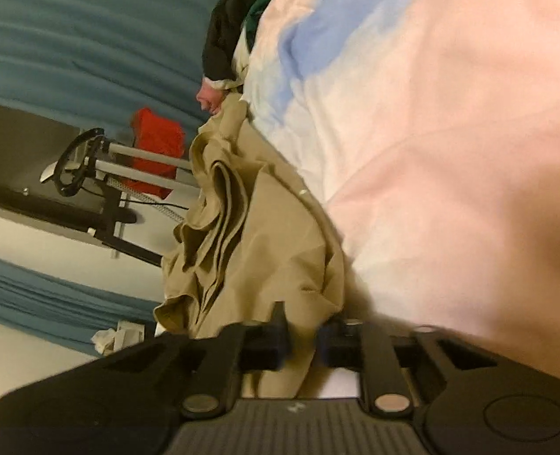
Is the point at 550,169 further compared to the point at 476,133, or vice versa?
the point at 476,133

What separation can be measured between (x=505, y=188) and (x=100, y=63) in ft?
5.313

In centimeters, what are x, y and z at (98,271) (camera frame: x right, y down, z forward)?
(-110.6, 26.2, 175.2)

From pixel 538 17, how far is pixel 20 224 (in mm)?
2181

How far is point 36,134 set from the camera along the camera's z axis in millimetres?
1425

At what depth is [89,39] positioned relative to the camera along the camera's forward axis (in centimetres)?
112.4

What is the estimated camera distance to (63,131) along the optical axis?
1464mm

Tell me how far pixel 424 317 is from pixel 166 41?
1.544m

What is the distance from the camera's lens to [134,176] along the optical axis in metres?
0.975

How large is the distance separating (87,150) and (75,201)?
918mm

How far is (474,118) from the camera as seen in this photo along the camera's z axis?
10.3cm

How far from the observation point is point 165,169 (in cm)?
118.0

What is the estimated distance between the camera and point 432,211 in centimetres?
11.5

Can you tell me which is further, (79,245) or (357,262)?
(79,245)

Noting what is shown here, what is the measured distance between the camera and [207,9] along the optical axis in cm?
122.2

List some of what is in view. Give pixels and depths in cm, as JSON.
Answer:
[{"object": "bedspread", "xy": [469, 156], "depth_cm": 10.4}]

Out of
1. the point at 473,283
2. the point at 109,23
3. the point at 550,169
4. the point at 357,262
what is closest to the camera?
the point at 550,169

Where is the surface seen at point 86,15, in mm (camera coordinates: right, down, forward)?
(-904, -967, 1066)
